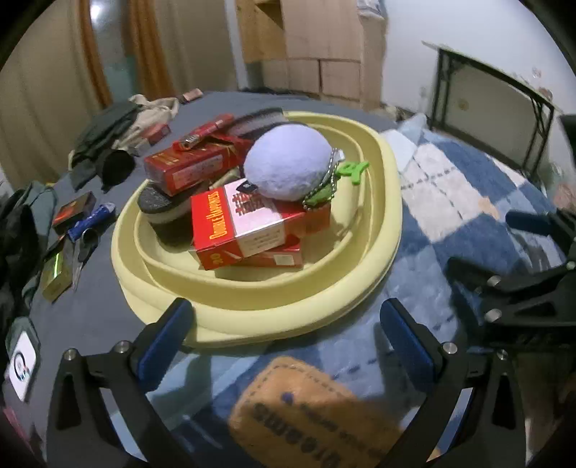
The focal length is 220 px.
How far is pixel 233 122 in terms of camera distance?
0.188 metres

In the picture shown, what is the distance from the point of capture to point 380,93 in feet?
4.729

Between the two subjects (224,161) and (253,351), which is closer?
(253,351)

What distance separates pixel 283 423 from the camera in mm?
88

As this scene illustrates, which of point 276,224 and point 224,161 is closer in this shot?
point 276,224

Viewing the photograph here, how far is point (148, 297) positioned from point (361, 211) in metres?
0.147

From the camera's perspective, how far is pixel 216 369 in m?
0.114

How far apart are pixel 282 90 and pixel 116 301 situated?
2.007 meters

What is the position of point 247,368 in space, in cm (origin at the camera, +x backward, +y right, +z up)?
(-11.3, -2.2, -7.7)

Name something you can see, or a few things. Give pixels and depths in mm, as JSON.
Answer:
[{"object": "pale plush ball", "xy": [288, 162], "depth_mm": 115}, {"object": "yellow basin", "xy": [391, 202], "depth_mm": 134}]

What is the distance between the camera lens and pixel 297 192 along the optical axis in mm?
118

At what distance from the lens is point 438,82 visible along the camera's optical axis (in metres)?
0.849

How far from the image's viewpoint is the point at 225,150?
0.166 m

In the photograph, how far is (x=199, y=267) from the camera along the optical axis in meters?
0.161

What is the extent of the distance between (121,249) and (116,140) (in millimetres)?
343

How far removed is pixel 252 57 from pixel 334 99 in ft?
2.672

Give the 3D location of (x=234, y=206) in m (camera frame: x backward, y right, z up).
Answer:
(-0.136, -0.032, 0.019)
